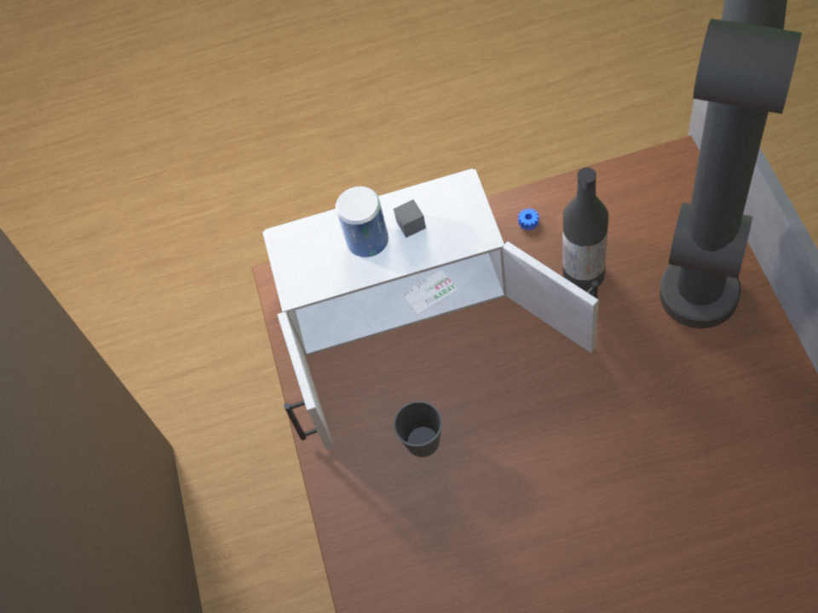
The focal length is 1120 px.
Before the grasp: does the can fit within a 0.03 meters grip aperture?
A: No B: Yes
A
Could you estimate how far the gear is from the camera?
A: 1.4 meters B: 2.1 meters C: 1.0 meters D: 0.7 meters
B
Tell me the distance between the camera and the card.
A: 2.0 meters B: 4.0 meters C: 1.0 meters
A
